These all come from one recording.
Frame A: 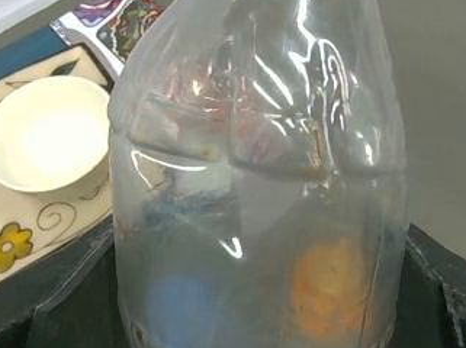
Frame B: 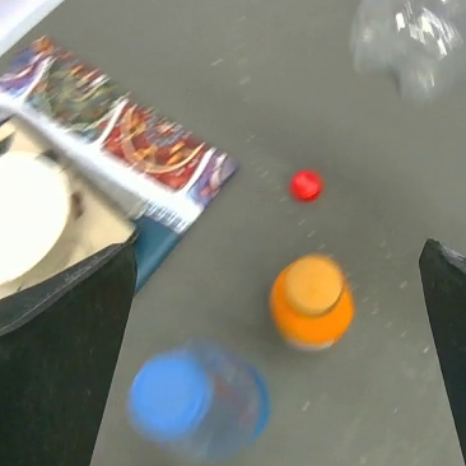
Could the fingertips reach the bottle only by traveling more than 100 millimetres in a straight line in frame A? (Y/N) N
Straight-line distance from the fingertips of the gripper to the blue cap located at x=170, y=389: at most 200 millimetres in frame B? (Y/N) Y
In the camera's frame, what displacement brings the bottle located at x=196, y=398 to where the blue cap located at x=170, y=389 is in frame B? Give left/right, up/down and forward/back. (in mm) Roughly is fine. left: 11; up: 3; forward: 1
